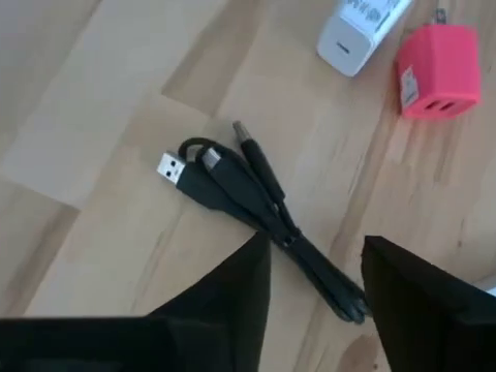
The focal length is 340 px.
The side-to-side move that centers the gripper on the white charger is 23 mm right.
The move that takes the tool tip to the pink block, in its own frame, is 62 mm right, 58 mm up and 79 mm forward.
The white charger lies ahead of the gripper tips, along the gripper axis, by 73 mm.
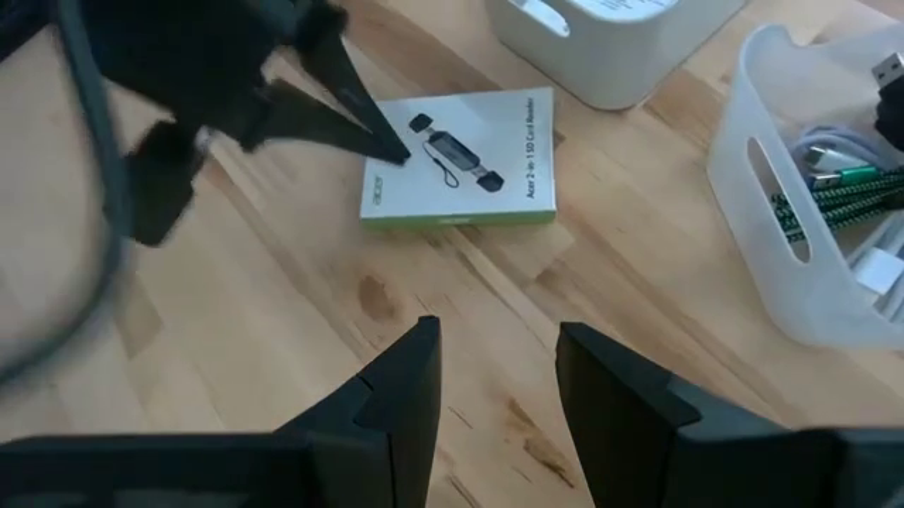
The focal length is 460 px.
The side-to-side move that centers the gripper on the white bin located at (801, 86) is 184 mm right.
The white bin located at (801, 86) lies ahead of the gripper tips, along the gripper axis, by 182 mm.
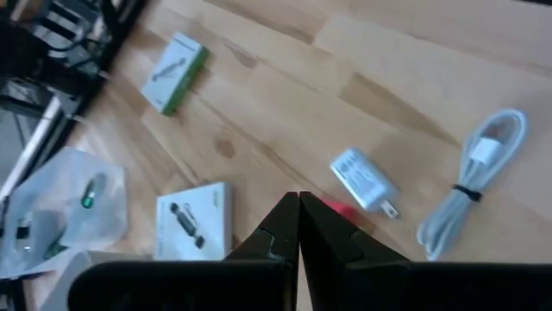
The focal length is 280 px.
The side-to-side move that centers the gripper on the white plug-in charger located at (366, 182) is 56 mm right.
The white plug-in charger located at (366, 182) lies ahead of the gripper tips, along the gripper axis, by 93 mm.
